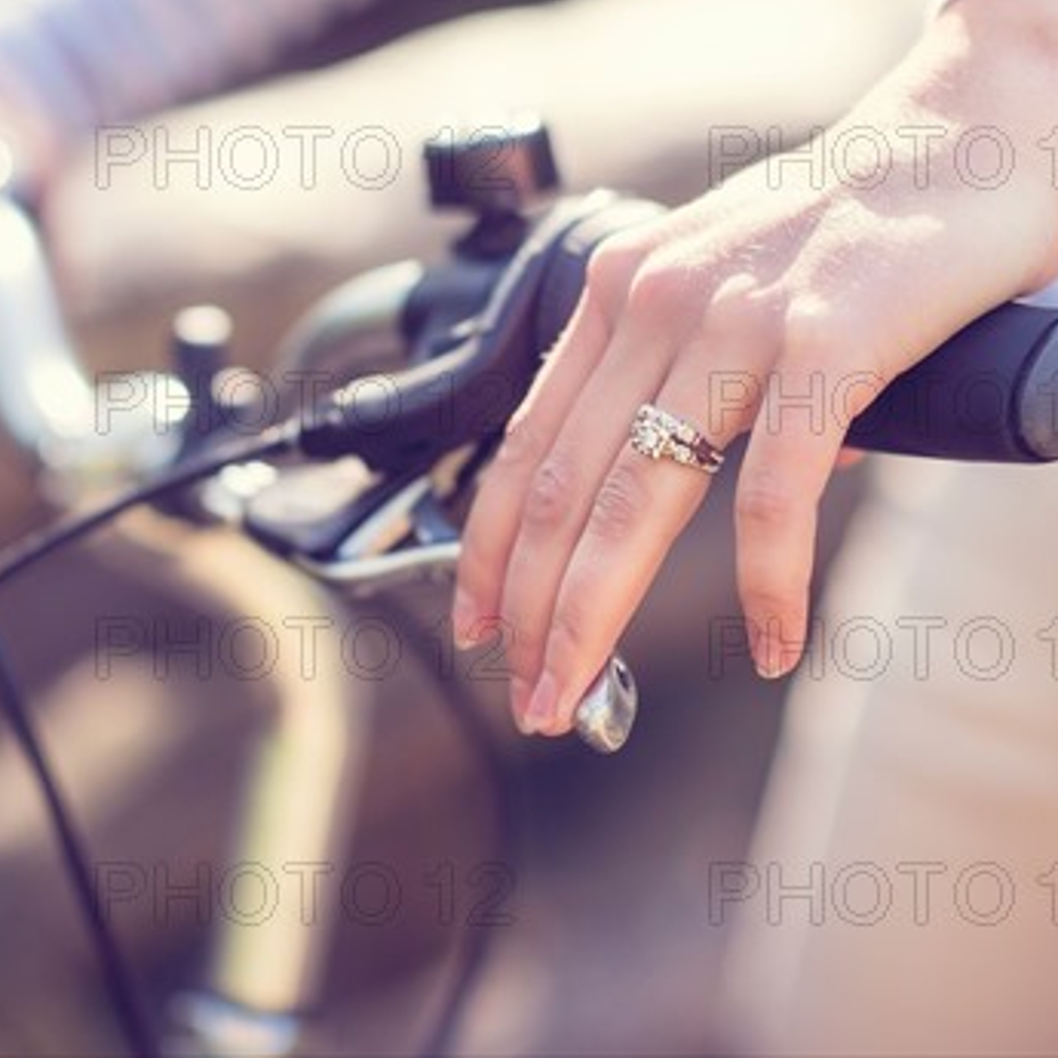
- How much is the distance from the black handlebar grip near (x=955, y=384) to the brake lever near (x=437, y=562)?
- 111 mm
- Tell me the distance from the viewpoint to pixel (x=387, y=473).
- 616 mm
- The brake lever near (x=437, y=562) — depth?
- 596 mm
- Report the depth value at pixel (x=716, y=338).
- 538 mm
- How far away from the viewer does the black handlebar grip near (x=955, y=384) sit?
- 535 mm
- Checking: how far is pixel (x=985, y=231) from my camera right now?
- 540 mm
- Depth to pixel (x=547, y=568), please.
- 552 mm
